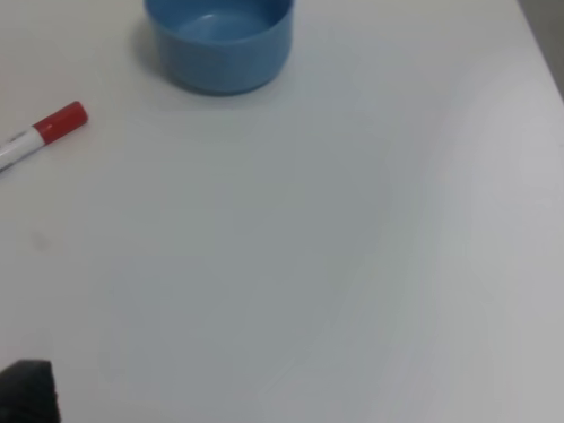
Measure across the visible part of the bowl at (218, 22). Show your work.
Physical size ≈ 10.0 cm
Edge pixels: (154, 31), (292, 31)
Size in the image = 292 − 154 = 138 px
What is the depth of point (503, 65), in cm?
55.6
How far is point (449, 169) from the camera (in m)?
0.488
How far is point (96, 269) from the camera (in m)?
0.432
